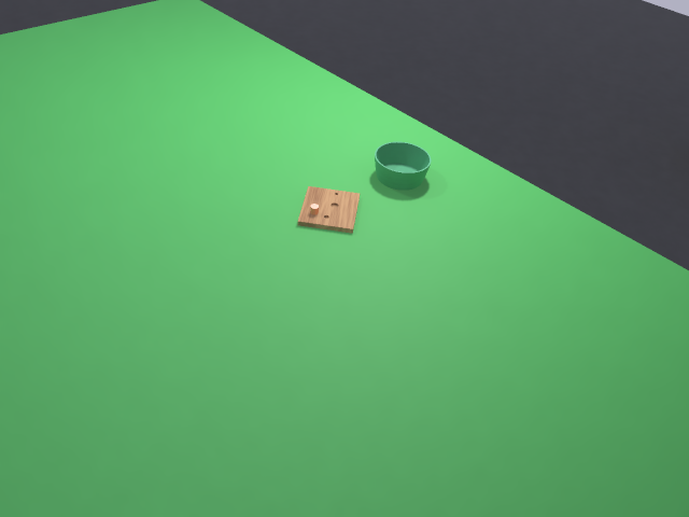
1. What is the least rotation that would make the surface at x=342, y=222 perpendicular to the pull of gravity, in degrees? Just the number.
2
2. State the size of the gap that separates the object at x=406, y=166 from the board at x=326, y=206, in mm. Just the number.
61
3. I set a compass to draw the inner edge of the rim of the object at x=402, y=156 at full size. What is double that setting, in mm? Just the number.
101
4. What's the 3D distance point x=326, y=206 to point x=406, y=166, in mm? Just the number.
217
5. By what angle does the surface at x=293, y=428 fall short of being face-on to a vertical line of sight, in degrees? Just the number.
0
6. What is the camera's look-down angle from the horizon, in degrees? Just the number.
42
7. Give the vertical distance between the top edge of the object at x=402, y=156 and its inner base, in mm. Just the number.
42
